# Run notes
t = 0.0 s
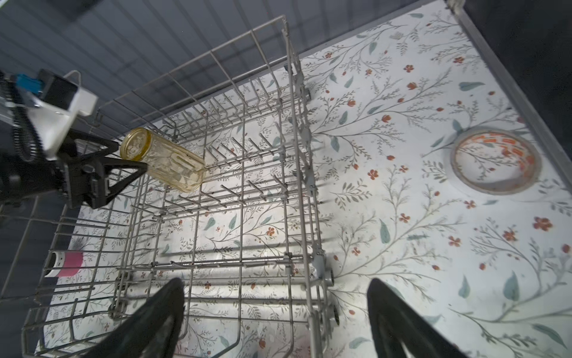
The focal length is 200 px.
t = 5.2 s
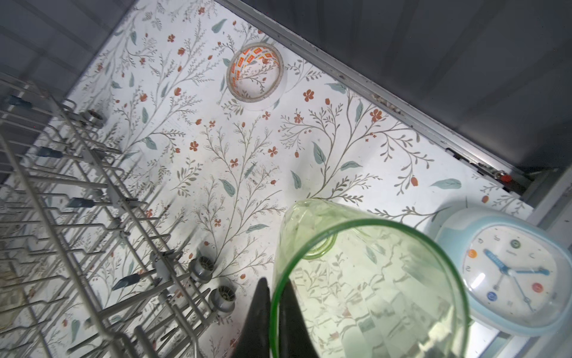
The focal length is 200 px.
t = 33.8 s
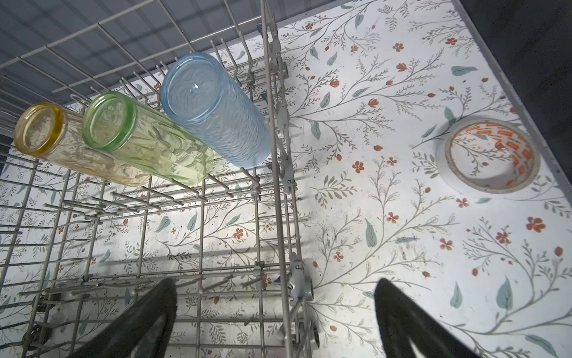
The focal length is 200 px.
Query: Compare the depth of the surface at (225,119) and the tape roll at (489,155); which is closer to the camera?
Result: The surface at (225,119).
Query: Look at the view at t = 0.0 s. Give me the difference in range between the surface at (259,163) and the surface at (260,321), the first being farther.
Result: 111 mm.
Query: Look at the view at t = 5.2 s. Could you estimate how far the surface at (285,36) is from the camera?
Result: 365 mm.
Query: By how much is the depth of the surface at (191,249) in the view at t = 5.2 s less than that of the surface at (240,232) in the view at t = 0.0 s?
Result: 108 mm.
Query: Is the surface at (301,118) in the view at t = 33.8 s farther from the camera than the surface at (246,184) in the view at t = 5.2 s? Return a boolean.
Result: True
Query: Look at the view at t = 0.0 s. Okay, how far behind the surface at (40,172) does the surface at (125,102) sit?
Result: 406 mm.
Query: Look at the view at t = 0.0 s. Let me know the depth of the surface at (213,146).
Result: 502 mm.
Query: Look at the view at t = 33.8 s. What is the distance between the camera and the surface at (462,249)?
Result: 239 mm.
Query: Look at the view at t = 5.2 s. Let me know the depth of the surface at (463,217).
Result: 205 mm.
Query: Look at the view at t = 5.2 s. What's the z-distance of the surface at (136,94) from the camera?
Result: 379 mm.
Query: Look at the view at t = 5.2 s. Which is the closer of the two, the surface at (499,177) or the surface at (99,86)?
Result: The surface at (499,177).
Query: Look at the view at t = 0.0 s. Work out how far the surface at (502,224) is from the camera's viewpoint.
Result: 261 mm.
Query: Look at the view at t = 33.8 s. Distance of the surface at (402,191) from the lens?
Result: 275 mm.
